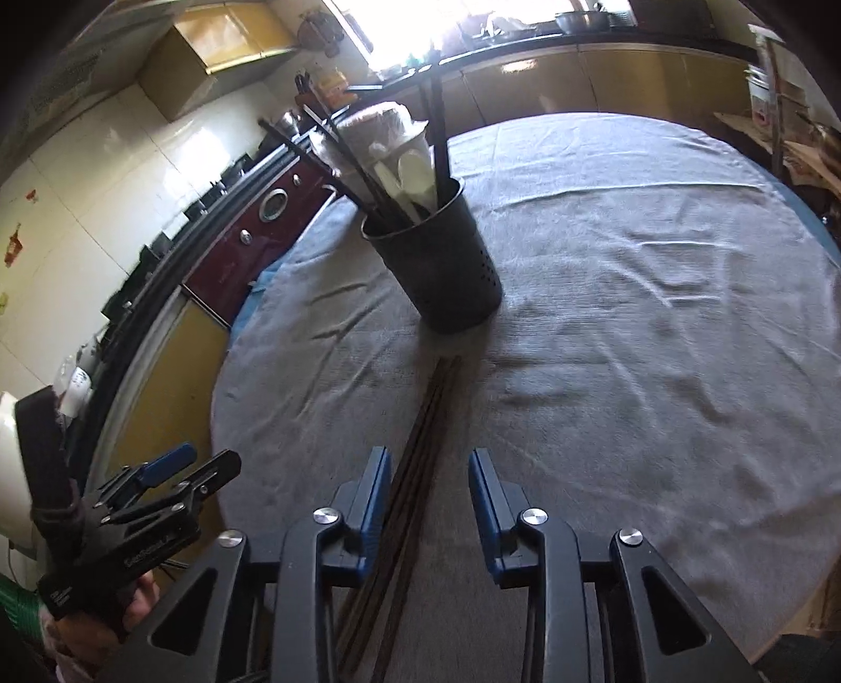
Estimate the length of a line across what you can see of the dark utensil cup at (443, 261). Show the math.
True size ~ 6.8 cm
Edges: (400, 284), (483, 241)
Size in the image = sqrt((483 - 400)**2 + (284 - 241)**2) = 93 px
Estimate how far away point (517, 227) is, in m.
0.30
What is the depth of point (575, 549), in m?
0.06
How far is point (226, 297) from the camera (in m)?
0.50
